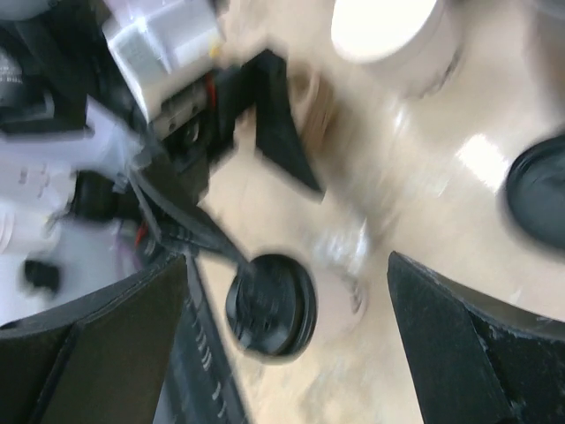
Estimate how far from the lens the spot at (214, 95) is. 22.9 cm.
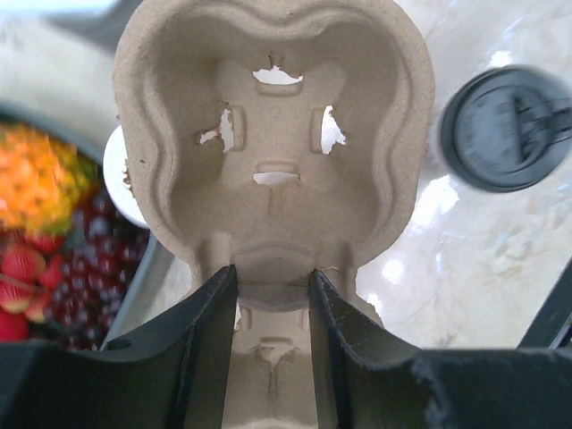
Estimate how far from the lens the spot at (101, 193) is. 34.6 cm.
